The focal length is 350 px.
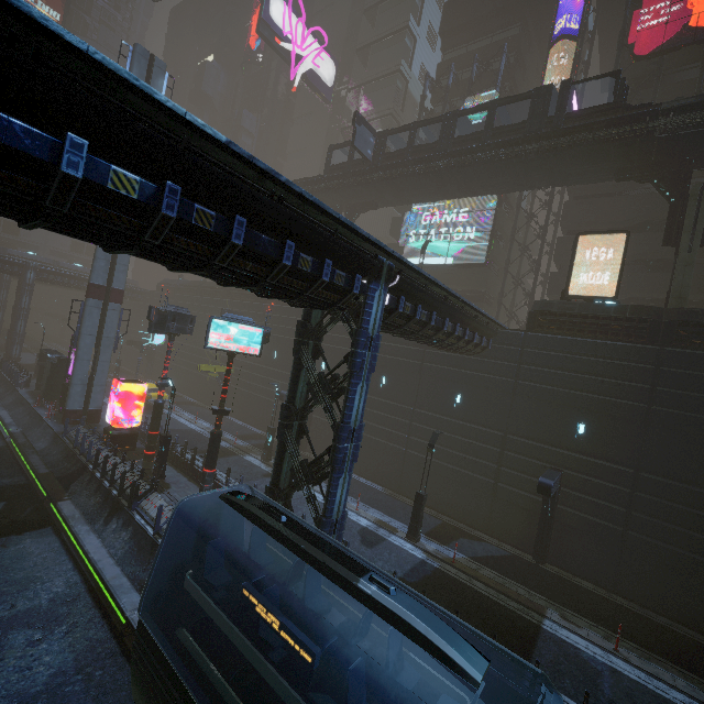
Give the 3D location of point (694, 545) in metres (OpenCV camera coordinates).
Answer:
(14.84, 8.36, 15.25)

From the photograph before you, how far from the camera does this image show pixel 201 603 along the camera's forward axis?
283 inches

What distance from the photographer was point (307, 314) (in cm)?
1252

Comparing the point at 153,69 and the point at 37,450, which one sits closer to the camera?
the point at 37,450

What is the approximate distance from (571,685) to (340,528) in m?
8.64

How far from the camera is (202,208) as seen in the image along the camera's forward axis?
255 inches

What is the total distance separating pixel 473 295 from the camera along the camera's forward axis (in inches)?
1363

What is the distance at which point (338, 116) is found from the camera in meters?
53.4

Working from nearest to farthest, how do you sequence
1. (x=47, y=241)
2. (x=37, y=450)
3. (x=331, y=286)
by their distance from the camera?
1. (x=331, y=286)
2. (x=37, y=450)
3. (x=47, y=241)

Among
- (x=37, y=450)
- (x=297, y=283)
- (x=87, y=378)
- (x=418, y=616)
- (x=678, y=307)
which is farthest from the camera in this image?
(x=87, y=378)

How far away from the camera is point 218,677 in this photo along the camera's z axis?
21.6 feet

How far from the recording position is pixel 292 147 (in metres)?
59.3

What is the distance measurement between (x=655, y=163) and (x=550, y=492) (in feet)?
65.4

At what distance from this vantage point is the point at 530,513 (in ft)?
63.2

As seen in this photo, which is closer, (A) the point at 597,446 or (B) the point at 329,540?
(B) the point at 329,540

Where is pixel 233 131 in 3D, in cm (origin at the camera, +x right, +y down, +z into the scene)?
(-2158, -4026, 6425)

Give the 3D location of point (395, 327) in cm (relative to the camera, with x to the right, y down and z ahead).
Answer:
(169, -96, 1369)

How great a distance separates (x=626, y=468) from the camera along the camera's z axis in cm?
1703

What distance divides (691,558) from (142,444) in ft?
99.6

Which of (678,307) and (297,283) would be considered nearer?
(297,283)

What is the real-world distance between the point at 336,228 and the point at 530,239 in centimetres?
4061

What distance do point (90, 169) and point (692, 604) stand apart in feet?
82.4

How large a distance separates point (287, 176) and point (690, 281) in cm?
5597
